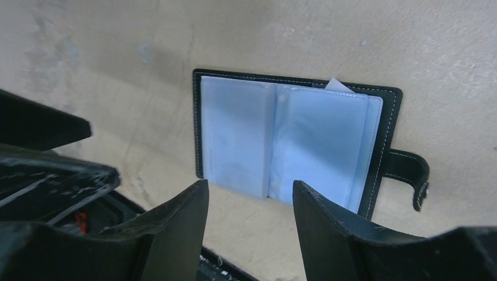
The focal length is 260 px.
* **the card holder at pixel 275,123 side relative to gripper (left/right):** right
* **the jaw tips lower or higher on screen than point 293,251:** higher
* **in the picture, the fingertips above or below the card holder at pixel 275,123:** below
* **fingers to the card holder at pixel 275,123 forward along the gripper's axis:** 6 centimeters
